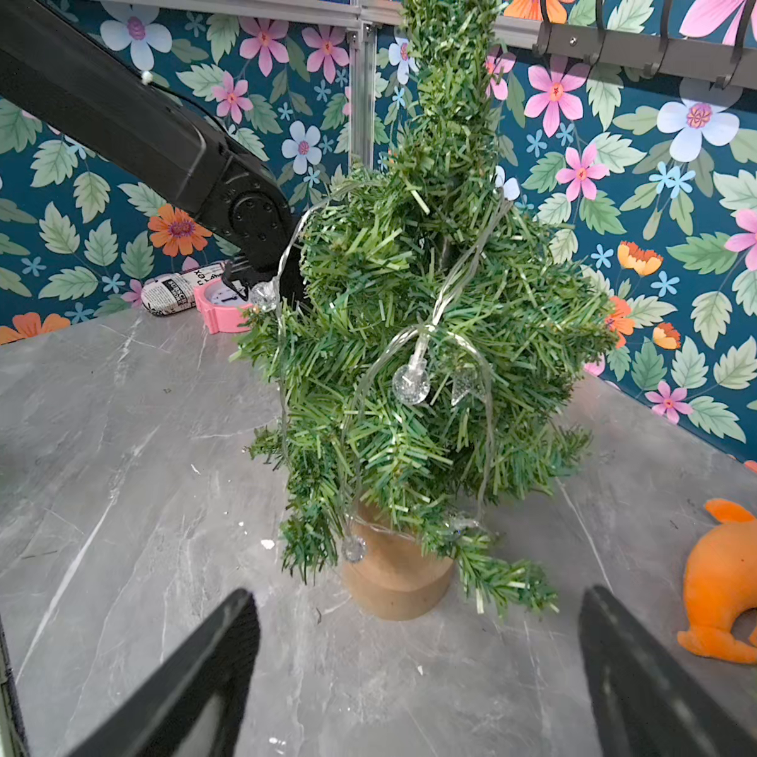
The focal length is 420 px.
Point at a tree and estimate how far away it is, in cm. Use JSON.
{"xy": [419, 229], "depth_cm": 20.2}
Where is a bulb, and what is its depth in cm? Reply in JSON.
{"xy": [410, 380], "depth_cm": 19.1}
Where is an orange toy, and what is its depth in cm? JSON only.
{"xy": [730, 581], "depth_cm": 38.0}
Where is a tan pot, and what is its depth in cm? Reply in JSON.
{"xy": [398, 581], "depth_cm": 34.7}
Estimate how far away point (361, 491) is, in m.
0.219
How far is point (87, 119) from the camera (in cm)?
25.7
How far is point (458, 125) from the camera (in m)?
0.190
